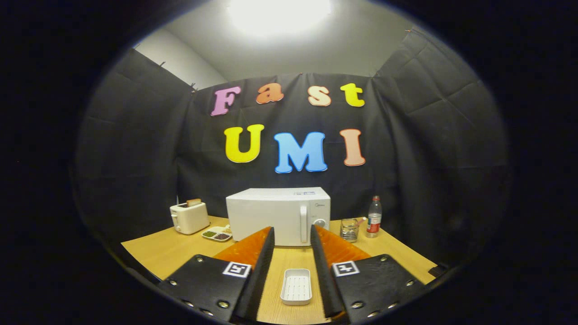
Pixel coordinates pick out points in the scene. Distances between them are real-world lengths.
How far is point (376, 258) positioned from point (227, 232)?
28.54 inches

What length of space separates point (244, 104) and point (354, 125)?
2.856 feet

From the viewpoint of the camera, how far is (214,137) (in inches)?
39.60

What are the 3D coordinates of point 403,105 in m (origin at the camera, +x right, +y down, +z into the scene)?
(0.777, -0.507, 0.734)

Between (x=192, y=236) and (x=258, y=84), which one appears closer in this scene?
(x=192, y=236)

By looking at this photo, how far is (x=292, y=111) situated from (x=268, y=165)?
1.573ft

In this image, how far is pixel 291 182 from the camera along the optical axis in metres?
0.931

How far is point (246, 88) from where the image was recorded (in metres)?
1.073

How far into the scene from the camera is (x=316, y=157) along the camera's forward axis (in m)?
0.942

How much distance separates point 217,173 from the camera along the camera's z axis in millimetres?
966

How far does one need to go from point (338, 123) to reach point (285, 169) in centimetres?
52.9

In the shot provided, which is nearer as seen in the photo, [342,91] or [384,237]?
[384,237]

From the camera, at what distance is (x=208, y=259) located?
0.060m

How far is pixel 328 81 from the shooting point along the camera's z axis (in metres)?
1.057

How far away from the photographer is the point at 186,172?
3.141ft

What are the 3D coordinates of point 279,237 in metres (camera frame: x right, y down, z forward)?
(-0.053, 0.291, 0.490)

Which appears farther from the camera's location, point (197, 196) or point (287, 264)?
point (197, 196)

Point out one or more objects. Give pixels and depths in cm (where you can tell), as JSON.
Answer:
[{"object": "white tray", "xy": [296, 285]}, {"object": "bottle", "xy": [373, 217], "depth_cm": 49.4}, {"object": "glass", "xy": [349, 229]}, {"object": "toaster", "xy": [189, 217], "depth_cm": 55.9}, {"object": "desk", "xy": [158, 253]}, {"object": "microwave", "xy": [271, 212], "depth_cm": 48.9}]
